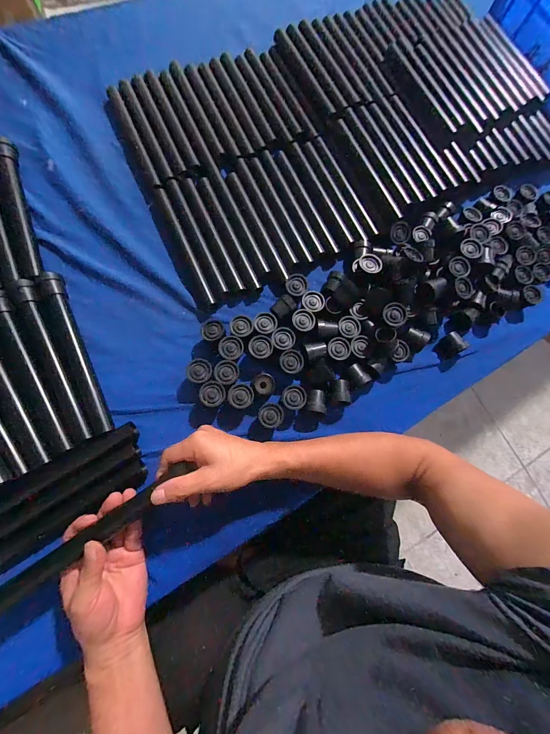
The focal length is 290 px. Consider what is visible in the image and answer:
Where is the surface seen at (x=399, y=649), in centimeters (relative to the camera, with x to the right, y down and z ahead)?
(9.6, 21.6, 22.3)

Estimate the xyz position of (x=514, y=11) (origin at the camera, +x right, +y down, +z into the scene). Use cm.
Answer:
(46.4, -69.0, 56.3)

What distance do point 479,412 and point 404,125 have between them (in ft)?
3.496

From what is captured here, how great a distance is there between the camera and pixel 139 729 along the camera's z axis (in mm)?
291

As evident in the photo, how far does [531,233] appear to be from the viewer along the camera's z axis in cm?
50.1

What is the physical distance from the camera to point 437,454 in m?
0.360

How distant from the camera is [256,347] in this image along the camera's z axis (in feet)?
1.396

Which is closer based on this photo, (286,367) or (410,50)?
(286,367)

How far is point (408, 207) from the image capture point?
19.22 inches

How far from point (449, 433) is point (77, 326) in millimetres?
1298

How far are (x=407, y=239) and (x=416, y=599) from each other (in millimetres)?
479

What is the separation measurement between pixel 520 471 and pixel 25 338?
5.212ft

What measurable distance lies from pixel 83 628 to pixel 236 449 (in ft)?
0.745

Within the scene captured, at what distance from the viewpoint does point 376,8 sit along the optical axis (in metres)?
0.559

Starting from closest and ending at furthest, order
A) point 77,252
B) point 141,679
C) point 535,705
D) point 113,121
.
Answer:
point 535,705 → point 141,679 → point 77,252 → point 113,121

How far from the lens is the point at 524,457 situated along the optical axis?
1.171 m

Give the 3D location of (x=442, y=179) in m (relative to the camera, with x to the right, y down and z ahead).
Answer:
(0.294, -0.328, 0.509)

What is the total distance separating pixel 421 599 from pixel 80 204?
2.218 ft

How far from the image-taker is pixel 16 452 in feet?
1.201

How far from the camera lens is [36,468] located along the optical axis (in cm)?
36.7

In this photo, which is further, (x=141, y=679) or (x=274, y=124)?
(x=274, y=124)

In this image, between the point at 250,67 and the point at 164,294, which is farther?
the point at 250,67

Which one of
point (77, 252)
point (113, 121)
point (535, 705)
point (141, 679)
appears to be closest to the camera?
point (535, 705)
